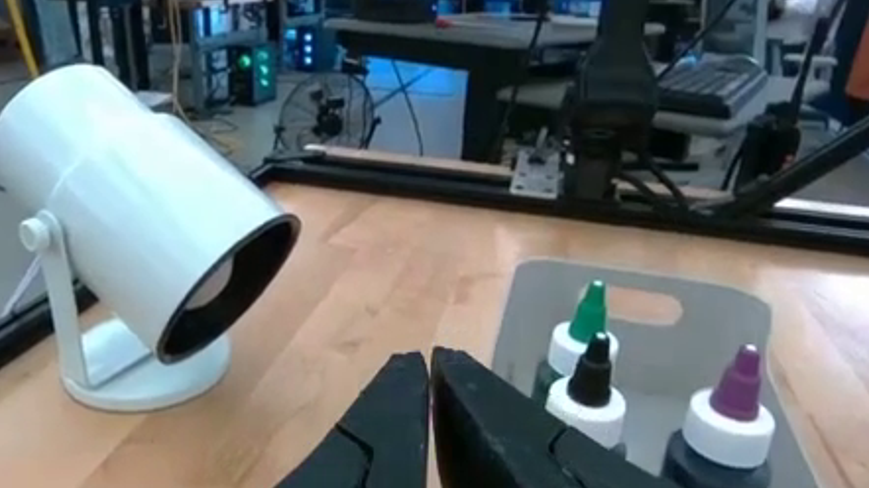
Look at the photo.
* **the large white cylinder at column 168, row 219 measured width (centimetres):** 9.6
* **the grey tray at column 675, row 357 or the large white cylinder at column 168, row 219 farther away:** grey tray
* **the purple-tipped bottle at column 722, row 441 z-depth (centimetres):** 22.3
